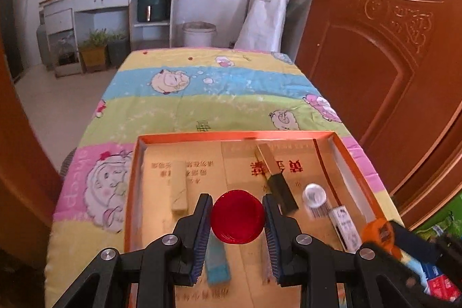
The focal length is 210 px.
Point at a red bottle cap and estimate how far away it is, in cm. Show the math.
Location: (237, 215)
Edges: (237, 189), (237, 244)
Size in pixels = 244 − 189 = 55 px
True size ≈ 3.1 cm
Distance = focal length × true size ÷ size in pixels = 210 × 3.1 ÷ 55 = 11.8 cm
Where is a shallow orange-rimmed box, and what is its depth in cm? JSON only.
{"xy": [348, 188], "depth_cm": 27.6}
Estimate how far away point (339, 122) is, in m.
0.40
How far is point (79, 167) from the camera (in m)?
0.23
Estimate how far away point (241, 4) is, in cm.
166.7
